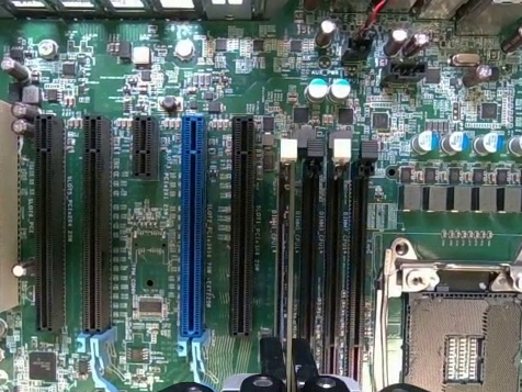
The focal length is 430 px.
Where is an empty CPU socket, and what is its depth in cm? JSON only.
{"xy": [466, 345], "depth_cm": 18.5}
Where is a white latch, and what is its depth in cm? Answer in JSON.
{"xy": [287, 148], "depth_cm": 16.6}
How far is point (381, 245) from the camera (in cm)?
18.5
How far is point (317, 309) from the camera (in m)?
0.184
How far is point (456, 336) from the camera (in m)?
0.184
